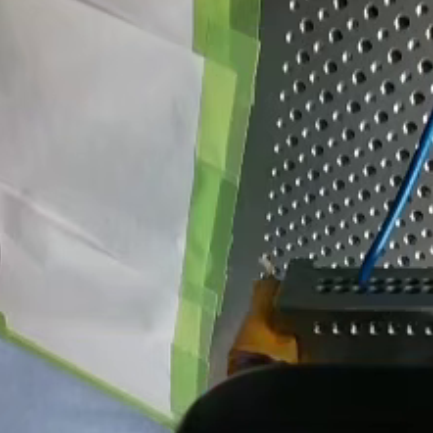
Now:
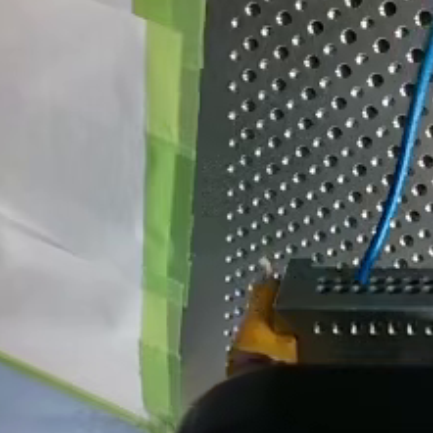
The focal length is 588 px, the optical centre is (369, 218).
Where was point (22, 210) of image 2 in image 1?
[71, 216]
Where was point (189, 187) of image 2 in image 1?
[231, 208]
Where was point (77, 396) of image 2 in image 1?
[105, 391]
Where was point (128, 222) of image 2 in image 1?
[171, 235]
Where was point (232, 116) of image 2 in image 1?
[277, 149]
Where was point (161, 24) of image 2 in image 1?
[218, 63]
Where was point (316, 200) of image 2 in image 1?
[348, 229]
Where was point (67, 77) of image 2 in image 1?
[128, 102]
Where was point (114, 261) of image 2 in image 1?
[154, 269]
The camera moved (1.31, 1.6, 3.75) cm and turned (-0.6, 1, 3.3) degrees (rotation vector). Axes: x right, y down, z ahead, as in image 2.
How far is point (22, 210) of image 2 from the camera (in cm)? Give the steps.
Match in image 1: (71, 216)
Lens distortion: small
Corrected for the turn = (71, 216) rotated by (0.6, -1, -3.3) degrees = (58, 227)
Parallax in x = 58 - 22 = 36 px
Pixels from centre = 58 - 369 = -311 px
Depth = (focal length * move right - pixels from centre * move ahead) / parallax = (588 * 1.31 - (-311) * 3.75) / 36 = (770.28 - (-1166.25)) / 36 = 1936.53 / 36 = 53.8 cm
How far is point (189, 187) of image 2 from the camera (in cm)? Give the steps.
Match in image 1: (231, 208)
Lens distortion: small
Corrected for the turn = (231, 208) rotated by (0.6, -1, -3.3) degrees = (220, 210)
Parallax in x = 220 - 189 = 31 px
Pixels from centre = 220 - 369 = -149 px
Depth = (focal length * move right - pixels from centre * move ahead) / parallax = (588 * 1.31 - (-149) * 3.75) / 31 = (770.28 - (-558.75)) / 31 = 1329.03 / 31 = 42.9 cm
